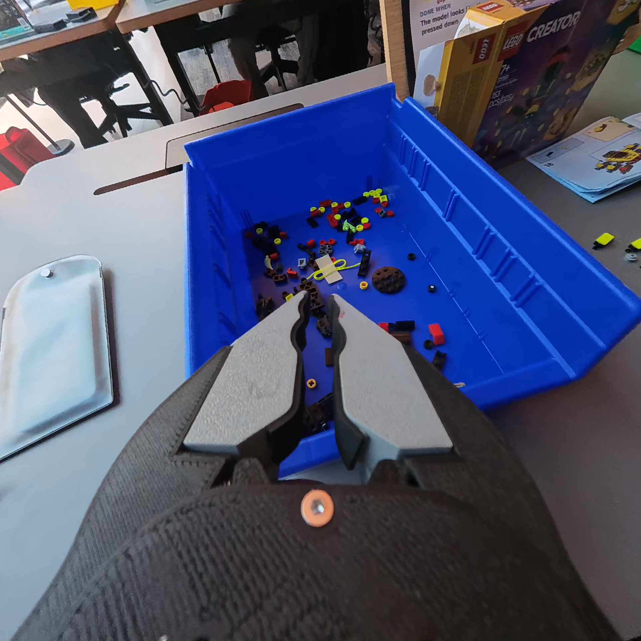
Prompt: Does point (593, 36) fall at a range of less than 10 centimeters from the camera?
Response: no

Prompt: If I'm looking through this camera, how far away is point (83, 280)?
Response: 31.5 centimeters

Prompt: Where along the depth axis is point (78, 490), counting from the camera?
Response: 21.3 centimeters

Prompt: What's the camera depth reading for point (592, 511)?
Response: 16.5 centimeters

